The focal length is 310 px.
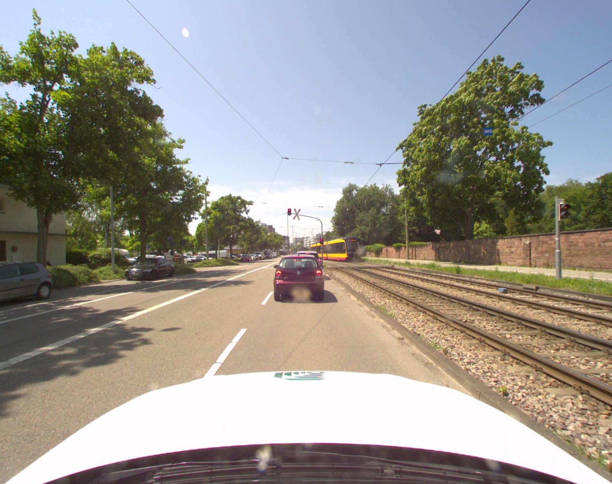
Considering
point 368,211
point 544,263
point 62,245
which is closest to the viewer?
point 544,263

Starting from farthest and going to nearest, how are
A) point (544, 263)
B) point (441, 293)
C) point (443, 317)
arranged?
point (544, 263) → point (441, 293) → point (443, 317)

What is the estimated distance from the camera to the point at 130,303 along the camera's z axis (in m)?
9.62

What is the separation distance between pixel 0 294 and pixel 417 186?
2719cm

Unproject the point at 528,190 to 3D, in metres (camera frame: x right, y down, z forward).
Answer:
(17.75, -4.00, 25.92)

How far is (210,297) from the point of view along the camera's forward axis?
10.7 m

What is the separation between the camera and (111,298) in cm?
1140

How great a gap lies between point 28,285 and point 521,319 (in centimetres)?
1528

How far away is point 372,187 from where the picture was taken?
76.6 metres

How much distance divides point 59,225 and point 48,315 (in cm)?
2110

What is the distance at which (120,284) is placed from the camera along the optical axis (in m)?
17.4

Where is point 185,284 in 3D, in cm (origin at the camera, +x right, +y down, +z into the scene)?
(-630, 218, 1612)

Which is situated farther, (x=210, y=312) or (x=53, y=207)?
(x=53, y=207)

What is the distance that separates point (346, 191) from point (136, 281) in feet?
211

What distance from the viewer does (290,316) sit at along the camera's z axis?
741cm

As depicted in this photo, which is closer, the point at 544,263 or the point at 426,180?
the point at 544,263

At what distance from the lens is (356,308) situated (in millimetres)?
8596

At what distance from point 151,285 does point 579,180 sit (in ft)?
322

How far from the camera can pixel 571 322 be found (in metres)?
6.74

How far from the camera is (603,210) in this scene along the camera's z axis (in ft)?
212

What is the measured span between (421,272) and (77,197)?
20233 mm

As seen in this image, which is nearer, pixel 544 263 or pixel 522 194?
pixel 544 263

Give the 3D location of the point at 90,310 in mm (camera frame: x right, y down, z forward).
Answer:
(-6203, 1927, 8741)
